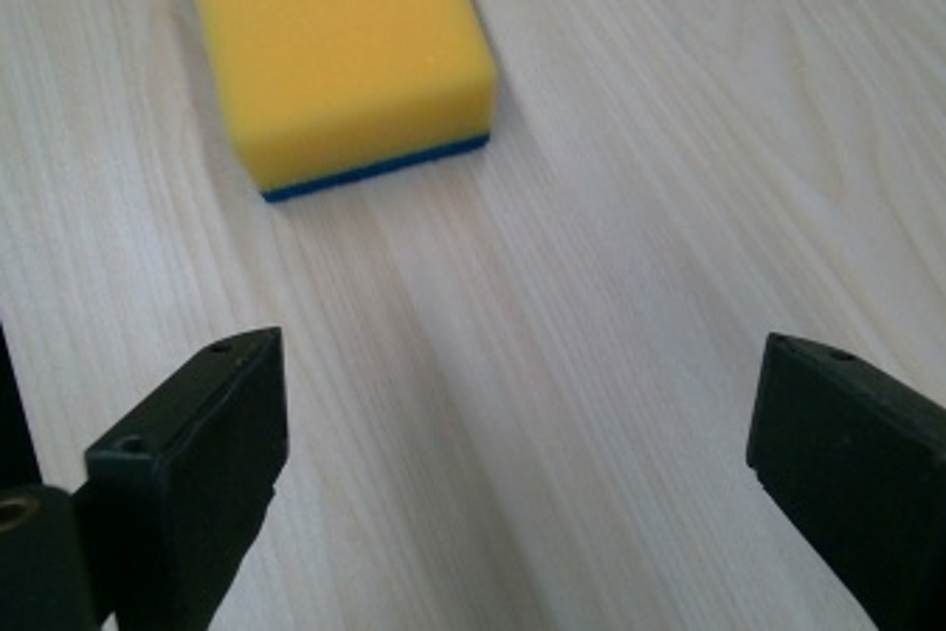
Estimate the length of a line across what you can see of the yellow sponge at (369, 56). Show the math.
True size: about 6.8 cm
Opposite edges: (220, 93), (481, 30)
Size in pixels = sqrt((481 - 220)^2 + (93 - 30)^2) = 268 px
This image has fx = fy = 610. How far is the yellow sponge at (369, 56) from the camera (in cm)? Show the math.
Distance = focal length * true size / size in pixels = 610 * 6.8 / 268 = 15.5 cm
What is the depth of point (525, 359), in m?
0.172
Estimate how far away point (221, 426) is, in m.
0.075
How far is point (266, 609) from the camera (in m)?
0.154
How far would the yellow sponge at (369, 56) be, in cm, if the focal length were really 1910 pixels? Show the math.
Distance = focal length * true size / size in pixels = 1910 * 6.8 / 268 = 48.5 cm
